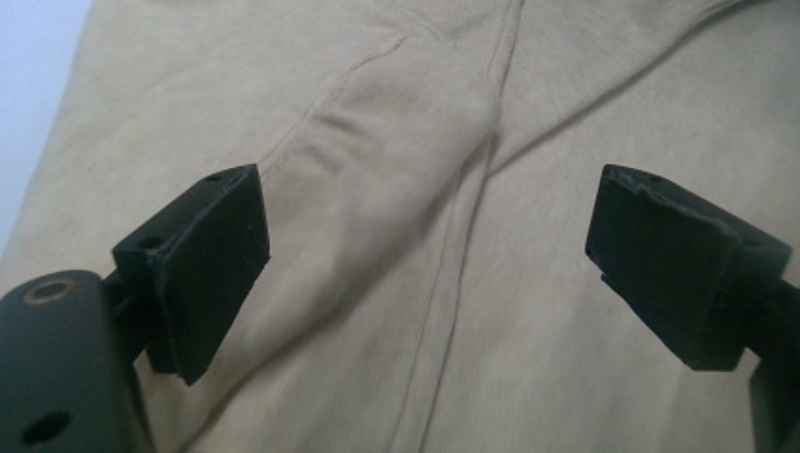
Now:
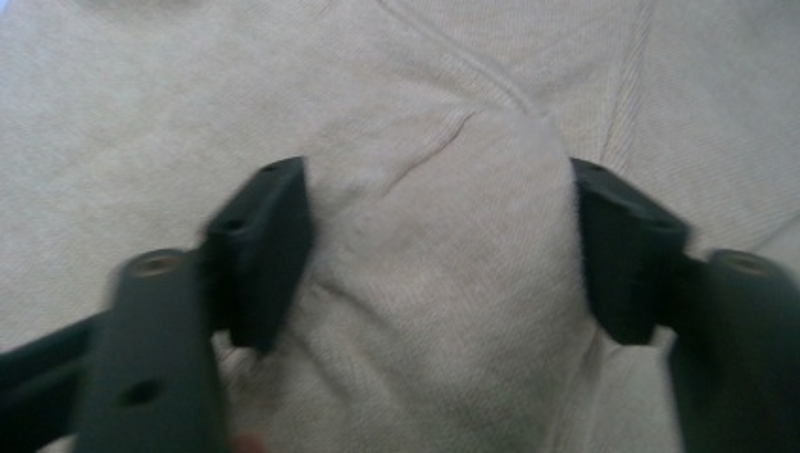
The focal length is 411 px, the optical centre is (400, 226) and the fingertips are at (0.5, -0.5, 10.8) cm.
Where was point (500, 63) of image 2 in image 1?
[426, 16]
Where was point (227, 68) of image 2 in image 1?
[252, 26]
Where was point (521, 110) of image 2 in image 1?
[435, 38]
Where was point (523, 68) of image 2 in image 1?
[440, 18]
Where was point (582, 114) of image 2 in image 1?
[478, 44]
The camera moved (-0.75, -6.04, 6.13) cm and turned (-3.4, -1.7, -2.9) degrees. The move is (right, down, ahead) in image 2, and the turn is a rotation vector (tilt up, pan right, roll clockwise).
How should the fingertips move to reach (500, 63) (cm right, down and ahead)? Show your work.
In image 1: (426, 16)
Lens distortion: small
Without the rotation = (426, 16) rotated by (3.4, 1.7, 2.9) degrees = (451, -14)
Disparity in y = -14 - 63 = -77 px
Pixels from centre = -14 - 226 = -240 px
Depth = (focal length * move down - pixels from centre * move ahead) / disparity = (411 * (-6.04) - (-240) * 6.13) / (-77) = (-2482.44 - (-1471.2)) / (-77) = -1011.24 / (-77) = 13.1 cm
Right of the camera = (x - centre x) * depth / focal length = (500 - 400) * 13.1 / 411 = 3.2 cm
Down from the camera = (y - centre y) * depth / focal length = (63 - 226) * 13.1 / 411 = -5.2 cm
From the fingertips = (right, down, depth) - fingertips = (3.2, -5.2, 13.1) - (0.5, -0.5, 10.8) = (2.7, -4.7, 2.3) cm
Between the fingers? no
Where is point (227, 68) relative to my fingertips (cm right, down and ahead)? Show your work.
In image 1: (252, 26)
Lens distortion: small
Without the rotation = (252, 26) rotated by (3.4, 1.7, 2.9) degrees = (272, -10)
Disparity in y = -10 - 68 = -78 px
Pixels from centre = -10 - 226 = -236 px
Depth = (focal length * move down - pixels from centre * move ahead) / disparity = (411 * (-6.04) - (-236) * 6.13) / (-78) = (-2482.44 - (-1446.68)) / (-78) = -1035.76 / (-78) = 13.3 cm
Right of the camera = (x - centre x) * depth / focal length = (227 - 400) * 13.3 / 411 = -5.6 cm
Down from the camera = (y - centre y) * depth / focal length = (68 - 226) * 13.3 / 411 = -5.1 cm
From the fingertips = (right, down, depth) - fingertips = (-5.6, -5.1, 13.3) - (0.5, -0.5, 10.8) = (-6.1, -4.6, 2.5) cm
Between the fingers? no
